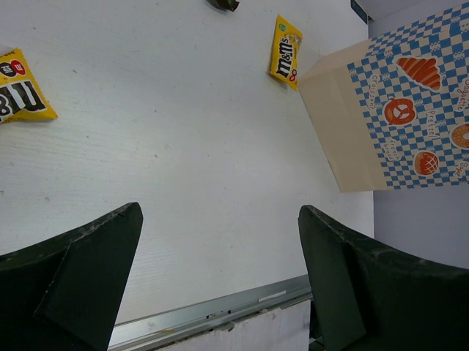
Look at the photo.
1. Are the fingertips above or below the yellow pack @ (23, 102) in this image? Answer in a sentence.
The fingertips appear below the yellow pack @ (23, 102) in the image.
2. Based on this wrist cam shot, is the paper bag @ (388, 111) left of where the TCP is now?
No
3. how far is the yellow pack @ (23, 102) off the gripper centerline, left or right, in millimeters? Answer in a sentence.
Seen from the wrist camera, the yellow pack @ (23, 102) is offset from the fingertips by 168 millimeters left.
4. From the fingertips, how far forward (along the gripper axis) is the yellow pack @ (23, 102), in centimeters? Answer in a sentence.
The along-axis distance from the fingertips to the yellow pack @ (23, 102) works out to 11.7 centimeters.
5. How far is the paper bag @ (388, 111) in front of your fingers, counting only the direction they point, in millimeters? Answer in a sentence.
In the gripper's forward direction, the gap from the tips to the paper bag @ (388, 111) measures 309 millimeters.
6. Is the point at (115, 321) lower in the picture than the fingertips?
Yes.
